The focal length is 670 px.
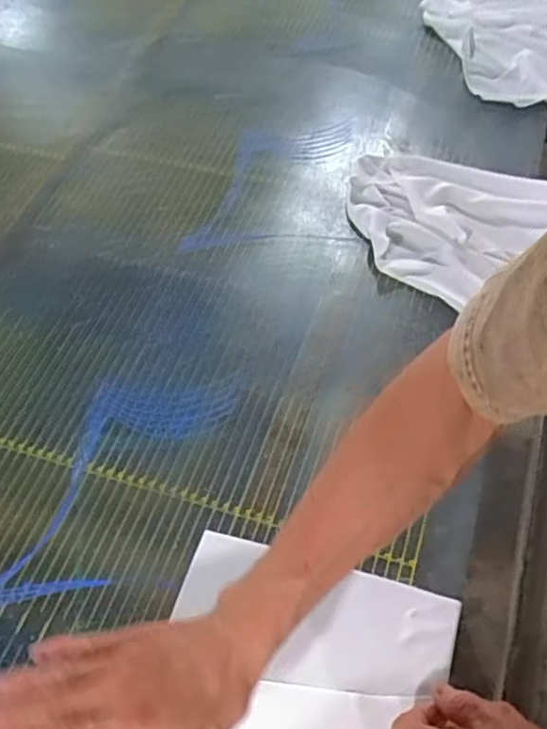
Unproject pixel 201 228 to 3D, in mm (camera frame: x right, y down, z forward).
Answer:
(-81, -155, 765)

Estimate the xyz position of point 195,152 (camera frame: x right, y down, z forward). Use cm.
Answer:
(-9.6, -26.2, 83.5)

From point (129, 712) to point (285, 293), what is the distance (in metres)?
0.427

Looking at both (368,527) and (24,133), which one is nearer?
(368,527)

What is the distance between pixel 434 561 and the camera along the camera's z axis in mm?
527

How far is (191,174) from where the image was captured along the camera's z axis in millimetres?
816

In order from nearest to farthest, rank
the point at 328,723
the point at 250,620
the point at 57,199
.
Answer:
the point at 250,620, the point at 328,723, the point at 57,199

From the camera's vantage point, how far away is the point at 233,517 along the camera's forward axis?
22.03 inches

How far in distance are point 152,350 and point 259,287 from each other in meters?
0.131

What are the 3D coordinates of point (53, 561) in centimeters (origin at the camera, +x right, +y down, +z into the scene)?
(-17.9, 16.0, 54.7)

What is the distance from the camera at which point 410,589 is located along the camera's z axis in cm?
51.4

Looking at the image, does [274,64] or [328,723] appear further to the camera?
[274,64]

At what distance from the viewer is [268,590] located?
0.420 m

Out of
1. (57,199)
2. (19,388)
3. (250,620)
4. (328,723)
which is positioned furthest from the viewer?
(57,199)

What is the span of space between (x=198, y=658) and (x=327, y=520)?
11.5cm

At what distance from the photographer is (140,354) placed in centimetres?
66.9

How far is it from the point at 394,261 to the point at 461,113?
28.1cm

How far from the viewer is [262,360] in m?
0.651

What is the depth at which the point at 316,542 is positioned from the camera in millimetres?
420

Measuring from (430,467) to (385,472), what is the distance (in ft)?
0.094

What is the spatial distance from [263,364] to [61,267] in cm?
26.1

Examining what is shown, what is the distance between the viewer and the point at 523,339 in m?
0.350

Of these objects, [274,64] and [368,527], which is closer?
[368,527]
